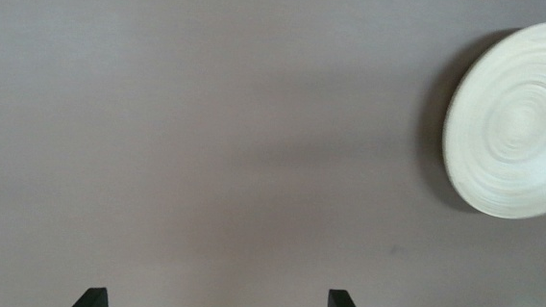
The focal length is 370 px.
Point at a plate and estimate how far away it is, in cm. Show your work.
Pixel: (500, 123)
Endpoints: (494, 45), (494, 216)
Apparent size = 216 - 45 = 171 px
Physical size ≈ 26.7 cm
Depth = focal length · physical size / apparent size = 370 · 26.7 / 171 = 57.8 cm
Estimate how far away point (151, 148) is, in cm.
54.1
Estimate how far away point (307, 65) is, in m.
0.537
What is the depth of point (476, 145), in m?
0.585
